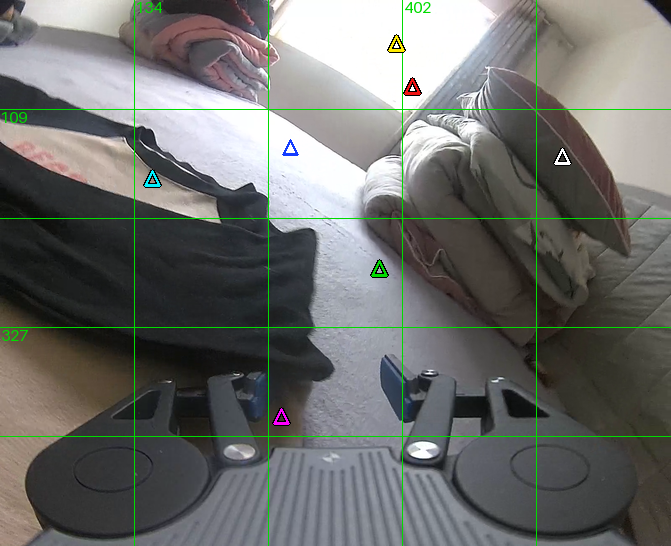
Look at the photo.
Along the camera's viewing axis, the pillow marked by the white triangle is 14.5 inches out.
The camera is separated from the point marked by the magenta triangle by 5.2 inches.
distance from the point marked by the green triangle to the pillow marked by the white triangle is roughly 14.1 inches
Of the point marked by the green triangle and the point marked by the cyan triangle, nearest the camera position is the point marked by the cyan triangle.
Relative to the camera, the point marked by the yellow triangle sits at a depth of 75.2 inches.
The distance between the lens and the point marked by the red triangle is 81.5 inches.
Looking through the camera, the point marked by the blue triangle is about 29.3 inches away.
